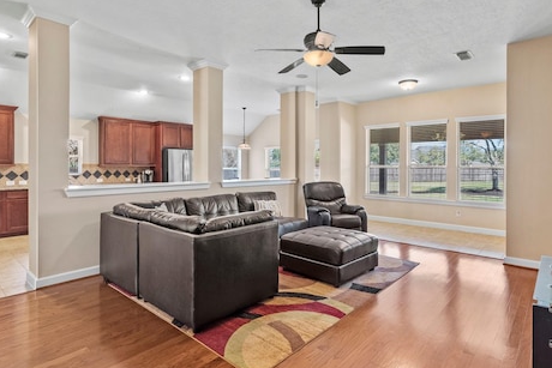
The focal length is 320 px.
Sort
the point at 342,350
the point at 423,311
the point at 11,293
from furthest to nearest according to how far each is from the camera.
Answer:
the point at 11,293
the point at 423,311
the point at 342,350

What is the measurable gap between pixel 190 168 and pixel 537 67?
23.6 feet

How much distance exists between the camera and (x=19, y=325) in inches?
109

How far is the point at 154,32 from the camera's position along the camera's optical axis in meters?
3.98

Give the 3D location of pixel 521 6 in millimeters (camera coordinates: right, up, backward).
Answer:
(2510, 1817, -3095)

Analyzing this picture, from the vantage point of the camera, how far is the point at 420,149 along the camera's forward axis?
707cm

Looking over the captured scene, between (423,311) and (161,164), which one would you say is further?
(161,164)

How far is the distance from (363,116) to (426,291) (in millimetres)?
5507

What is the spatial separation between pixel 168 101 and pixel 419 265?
6.40 metres

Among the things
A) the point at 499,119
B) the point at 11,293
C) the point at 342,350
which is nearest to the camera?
the point at 342,350

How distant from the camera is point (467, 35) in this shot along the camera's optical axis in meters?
3.85

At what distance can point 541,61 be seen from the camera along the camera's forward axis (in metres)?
3.82

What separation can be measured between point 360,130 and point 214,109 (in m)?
4.32

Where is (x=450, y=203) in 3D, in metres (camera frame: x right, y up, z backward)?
(3.66, -0.39, -6.54)

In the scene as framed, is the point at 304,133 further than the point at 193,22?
Yes

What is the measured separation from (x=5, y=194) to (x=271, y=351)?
20.4 feet

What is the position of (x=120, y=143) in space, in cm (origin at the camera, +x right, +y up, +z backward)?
(-355, 95, -757)

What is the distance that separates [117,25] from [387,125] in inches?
231

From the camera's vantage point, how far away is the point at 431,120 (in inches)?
267

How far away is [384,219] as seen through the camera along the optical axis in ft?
25.0

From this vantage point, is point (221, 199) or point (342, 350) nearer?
point (342, 350)

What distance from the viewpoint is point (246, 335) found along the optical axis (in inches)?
98.7

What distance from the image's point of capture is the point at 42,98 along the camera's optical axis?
11.5ft
